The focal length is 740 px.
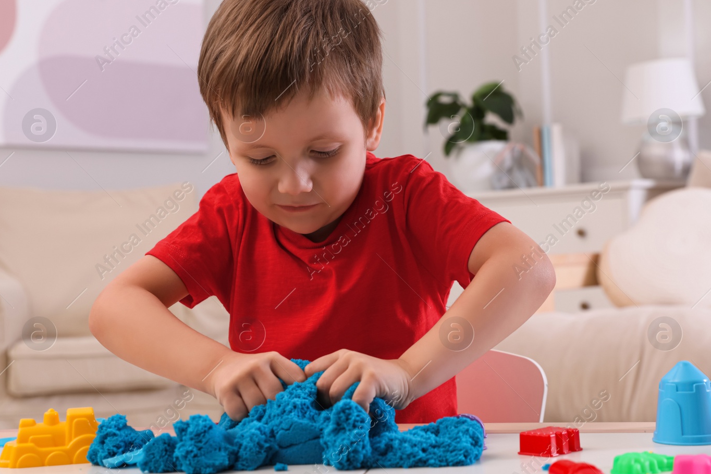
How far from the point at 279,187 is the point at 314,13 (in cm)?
20

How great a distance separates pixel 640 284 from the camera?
6.02 ft

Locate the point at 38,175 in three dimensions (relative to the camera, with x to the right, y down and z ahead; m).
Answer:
(-1.16, -0.23, 2.71)

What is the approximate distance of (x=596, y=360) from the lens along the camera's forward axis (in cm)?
129

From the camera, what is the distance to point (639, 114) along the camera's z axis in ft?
8.86

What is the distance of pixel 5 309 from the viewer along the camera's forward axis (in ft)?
6.93

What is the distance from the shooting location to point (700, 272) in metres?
1.74

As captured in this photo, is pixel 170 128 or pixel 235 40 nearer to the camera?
pixel 235 40

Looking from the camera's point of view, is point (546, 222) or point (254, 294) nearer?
point (254, 294)

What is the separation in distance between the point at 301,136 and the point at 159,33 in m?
2.50

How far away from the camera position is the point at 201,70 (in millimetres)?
795

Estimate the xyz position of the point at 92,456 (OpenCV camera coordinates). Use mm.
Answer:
(-193, 161, 544)

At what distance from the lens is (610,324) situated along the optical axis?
1343mm

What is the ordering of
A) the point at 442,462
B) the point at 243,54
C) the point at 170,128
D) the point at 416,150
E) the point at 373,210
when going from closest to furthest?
the point at 442,462
the point at 243,54
the point at 373,210
the point at 170,128
the point at 416,150

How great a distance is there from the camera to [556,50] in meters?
3.23

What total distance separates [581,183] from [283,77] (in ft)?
8.63

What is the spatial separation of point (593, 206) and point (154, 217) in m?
1.56

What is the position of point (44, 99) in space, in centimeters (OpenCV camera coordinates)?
(-114, -50, 271)

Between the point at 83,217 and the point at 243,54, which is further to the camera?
the point at 83,217

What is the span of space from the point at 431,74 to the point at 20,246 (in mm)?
2023

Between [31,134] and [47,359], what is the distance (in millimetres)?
994

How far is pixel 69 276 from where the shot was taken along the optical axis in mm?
2458

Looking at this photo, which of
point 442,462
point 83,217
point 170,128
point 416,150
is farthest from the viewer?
point 416,150
